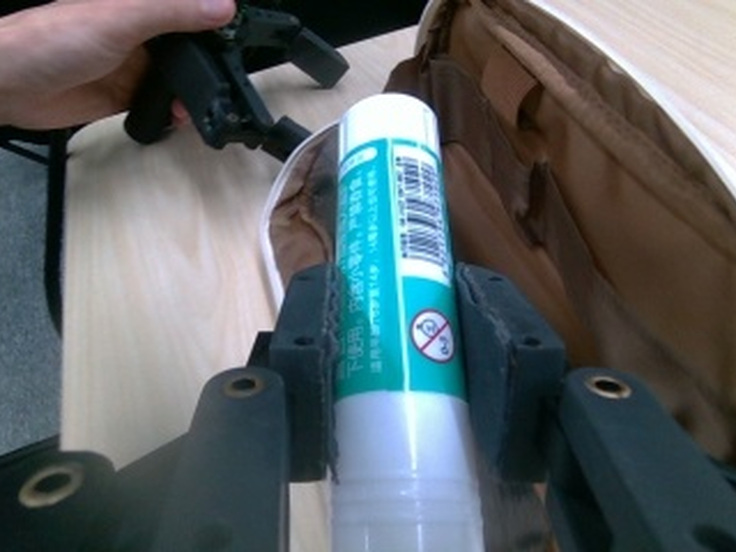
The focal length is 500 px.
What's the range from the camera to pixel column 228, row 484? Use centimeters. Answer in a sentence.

Along the camera's viewing axis, pixel column 228, row 484 is 5.1 cm out.

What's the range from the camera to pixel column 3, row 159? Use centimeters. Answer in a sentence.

Along the camera's viewing axis, pixel column 3, row 159 is 150.9 cm out.

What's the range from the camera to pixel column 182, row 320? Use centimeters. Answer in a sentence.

Along the camera's viewing axis, pixel column 182, row 320 is 24.5 cm out.

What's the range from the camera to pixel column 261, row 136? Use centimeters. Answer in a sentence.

Along the camera's viewing axis, pixel column 261, row 136 is 26.3 cm out.

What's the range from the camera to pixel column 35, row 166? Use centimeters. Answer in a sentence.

Along the camera's viewing axis, pixel column 35, row 166 is 146.9 cm out.

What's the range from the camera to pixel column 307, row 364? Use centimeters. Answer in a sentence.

Along the camera's viewing axis, pixel column 307, row 364 is 7.3 cm out.

